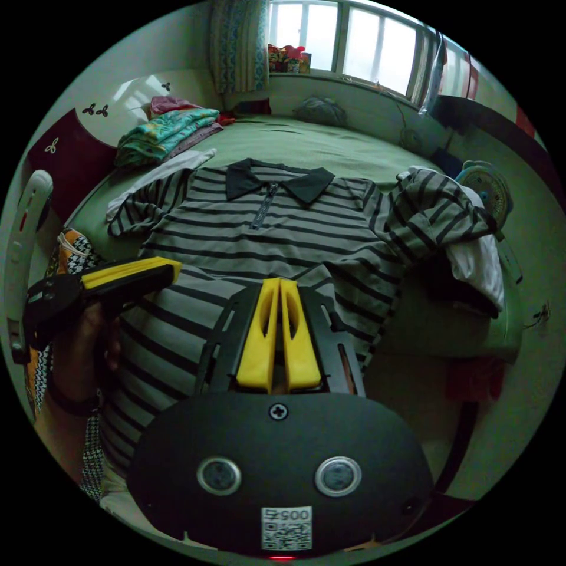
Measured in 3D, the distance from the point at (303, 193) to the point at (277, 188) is two inches.
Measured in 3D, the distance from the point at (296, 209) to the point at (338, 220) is three inches.
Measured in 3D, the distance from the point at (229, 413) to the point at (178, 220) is fifteen inches.
